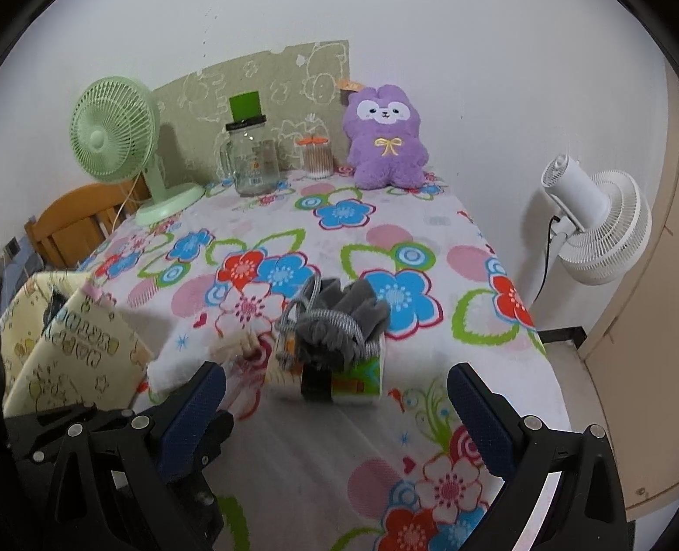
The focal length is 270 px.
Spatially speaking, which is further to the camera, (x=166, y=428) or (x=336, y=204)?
(x=336, y=204)

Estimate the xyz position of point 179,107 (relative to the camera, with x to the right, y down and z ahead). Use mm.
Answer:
(-362, -393, 446)

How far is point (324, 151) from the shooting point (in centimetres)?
45.2

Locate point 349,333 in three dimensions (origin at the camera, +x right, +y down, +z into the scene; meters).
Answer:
(0.005, 0.029, 0.133)

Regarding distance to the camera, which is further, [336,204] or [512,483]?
[336,204]

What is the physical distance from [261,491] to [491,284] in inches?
9.91

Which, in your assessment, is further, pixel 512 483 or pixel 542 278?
pixel 542 278

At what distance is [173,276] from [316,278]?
8.62 inches

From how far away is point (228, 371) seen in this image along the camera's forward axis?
17.9cm

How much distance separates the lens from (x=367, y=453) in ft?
0.424

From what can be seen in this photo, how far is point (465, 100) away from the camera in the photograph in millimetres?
425

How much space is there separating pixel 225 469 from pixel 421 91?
62.3cm

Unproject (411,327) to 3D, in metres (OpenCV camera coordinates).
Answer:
(0.056, 0.040, 0.200)

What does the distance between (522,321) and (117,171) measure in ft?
2.020

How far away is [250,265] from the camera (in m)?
0.281

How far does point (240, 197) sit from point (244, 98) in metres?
0.182

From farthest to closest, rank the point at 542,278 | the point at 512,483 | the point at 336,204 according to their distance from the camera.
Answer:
the point at 542,278 > the point at 336,204 > the point at 512,483

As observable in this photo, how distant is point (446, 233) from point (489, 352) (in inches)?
6.67

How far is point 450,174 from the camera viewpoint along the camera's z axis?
0.536 m

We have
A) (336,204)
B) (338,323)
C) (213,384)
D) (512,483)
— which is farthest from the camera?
(336,204)

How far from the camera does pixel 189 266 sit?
0.964 feet

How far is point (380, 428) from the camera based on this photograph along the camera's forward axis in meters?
0.141

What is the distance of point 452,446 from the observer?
4.93 inches
